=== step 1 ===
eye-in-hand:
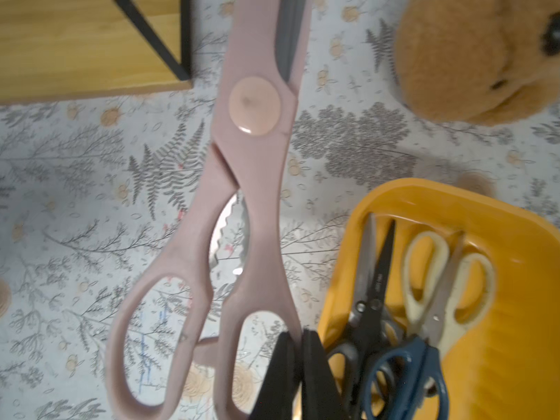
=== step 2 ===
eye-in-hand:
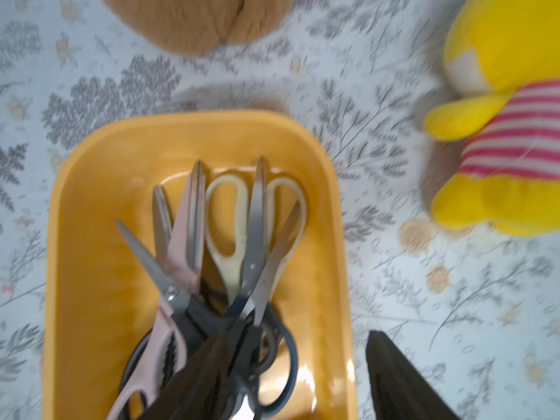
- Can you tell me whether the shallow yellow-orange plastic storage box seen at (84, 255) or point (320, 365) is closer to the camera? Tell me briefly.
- The shallow yellow-orange plastic storage box seen at (84, 255).
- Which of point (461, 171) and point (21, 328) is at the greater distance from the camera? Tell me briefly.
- Looks like point (21, 328).
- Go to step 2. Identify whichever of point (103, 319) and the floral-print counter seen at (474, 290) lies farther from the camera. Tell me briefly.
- That's the floral-print counter seen at (474, 290).
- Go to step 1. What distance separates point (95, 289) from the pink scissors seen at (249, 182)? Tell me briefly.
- About 256 mm, straight-line.
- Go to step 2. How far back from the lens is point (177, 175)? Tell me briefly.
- Roughly 199 mm from the viewpoint.
